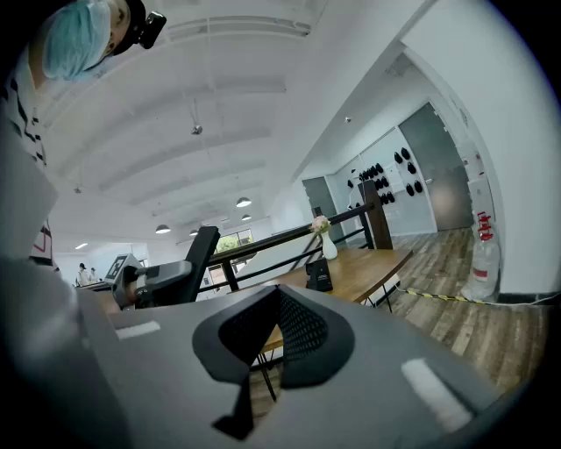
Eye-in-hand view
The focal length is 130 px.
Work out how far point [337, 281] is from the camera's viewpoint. Approx. 60 centimeters.
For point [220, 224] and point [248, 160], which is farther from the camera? Point [220, 224].
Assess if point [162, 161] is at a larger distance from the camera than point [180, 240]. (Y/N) N.
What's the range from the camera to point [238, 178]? Approx. 491 centimeters.
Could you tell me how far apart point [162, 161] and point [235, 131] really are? Approx. 219 centimeters.
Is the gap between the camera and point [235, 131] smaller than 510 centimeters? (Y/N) Y.
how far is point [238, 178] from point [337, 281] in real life Approx. 507 centimeters.
